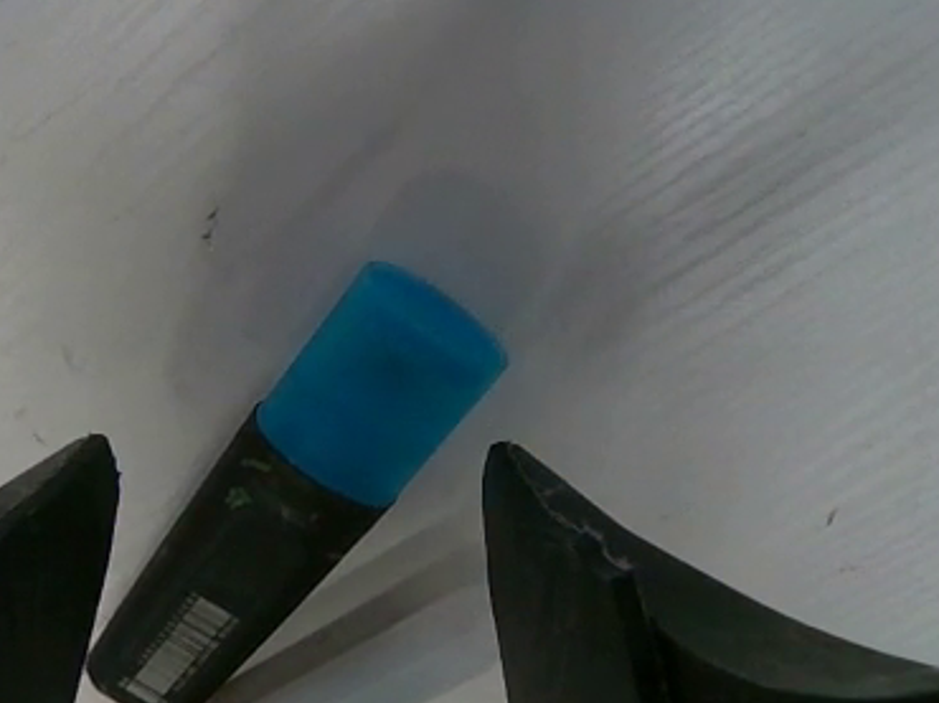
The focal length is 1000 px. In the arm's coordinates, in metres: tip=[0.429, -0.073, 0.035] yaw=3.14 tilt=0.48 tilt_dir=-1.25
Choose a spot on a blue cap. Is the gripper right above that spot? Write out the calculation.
Blue cap: pixel (397, 361)
Where the gripper would land: (304, 447)
Offset right in the image ≈ 0.014 m
Offset up in the image ≈ 0.015 m
Image right, in the arm's axes = (cos(yaw), sin(yaw)) = (cos(3.14), sin(3.14)) = (-1.000, 0.002)
Image up, in the arm's axes = (-sin(yaw), cos(yaw)) = (-0.002, -1.000)
Move = offset right × image right + offset up × image up = 0.014 × (-1.000, 0.002) + 0.015 × (-0.002, -1.000) = (-0.014, -0.015) m
Target = tip + move = (0.429, -0.073) + (-0.014, -0.015) = (0.415, -0.088) m
Distance to move = √((-0.014)² + (-0.015)²) = 0.021 m
Lined up (within 0.02 m)? 0.021 ≥ 0.02, so no
